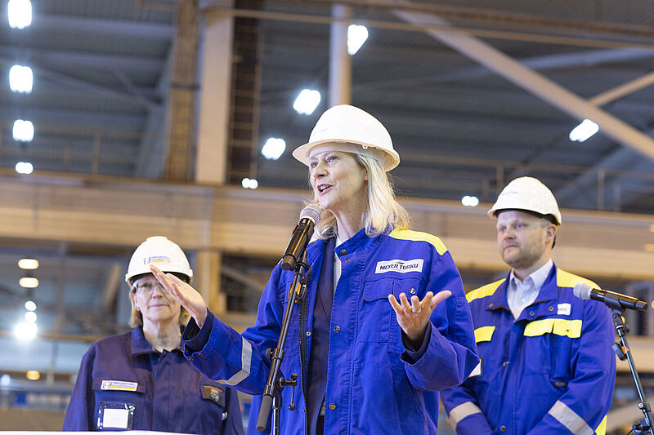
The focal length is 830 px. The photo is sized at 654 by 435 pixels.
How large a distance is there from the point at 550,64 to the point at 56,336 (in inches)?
362

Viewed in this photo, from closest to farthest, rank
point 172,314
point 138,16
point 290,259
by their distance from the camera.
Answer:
point 290,259
point 172,314
point 138,16

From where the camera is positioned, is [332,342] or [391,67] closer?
[332,342]

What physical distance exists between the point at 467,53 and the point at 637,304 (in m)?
9.87

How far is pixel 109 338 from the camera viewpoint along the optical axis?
4262 millimetres

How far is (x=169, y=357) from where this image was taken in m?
4.18

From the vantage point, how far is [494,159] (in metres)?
21.5

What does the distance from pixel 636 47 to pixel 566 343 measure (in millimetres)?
10183

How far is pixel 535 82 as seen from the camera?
12484 millimetres

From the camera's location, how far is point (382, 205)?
2887 millimetres

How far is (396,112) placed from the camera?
1933cm

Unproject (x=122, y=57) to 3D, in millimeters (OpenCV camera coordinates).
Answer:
(-4095, -3204, 16562)

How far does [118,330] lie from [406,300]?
1048 centimetres

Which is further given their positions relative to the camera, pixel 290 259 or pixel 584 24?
pixel 584 24

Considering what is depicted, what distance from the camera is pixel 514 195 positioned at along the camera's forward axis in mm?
4250

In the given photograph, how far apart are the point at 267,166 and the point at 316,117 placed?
2.75 metres

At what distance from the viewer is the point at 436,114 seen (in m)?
19.3

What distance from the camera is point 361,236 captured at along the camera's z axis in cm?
287

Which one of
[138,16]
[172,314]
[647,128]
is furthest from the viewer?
[647,128]

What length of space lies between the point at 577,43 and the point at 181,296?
11.0 metres

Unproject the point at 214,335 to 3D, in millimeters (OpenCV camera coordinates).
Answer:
(-371, 391, 2732)

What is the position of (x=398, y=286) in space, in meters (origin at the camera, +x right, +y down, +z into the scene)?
(0.23, 0.23, 2.72)

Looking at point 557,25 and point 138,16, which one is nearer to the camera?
point 557,25
